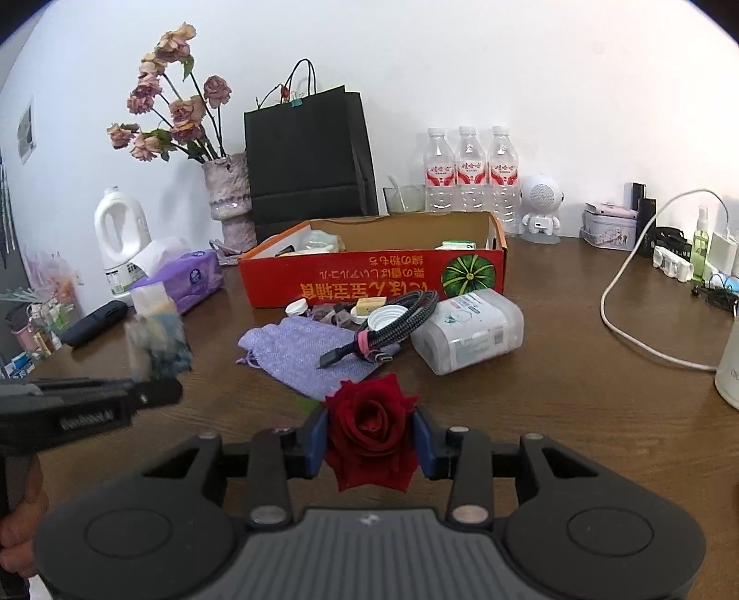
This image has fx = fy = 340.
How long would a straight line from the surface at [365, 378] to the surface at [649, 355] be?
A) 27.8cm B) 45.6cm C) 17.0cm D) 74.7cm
A
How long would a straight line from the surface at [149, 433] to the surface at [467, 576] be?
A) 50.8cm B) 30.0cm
B
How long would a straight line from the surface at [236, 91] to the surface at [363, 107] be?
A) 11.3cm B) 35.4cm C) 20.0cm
B
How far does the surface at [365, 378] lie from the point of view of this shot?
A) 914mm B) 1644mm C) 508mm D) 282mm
D
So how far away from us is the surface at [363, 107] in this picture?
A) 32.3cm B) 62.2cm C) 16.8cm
B
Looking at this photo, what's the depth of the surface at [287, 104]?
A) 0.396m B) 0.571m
B
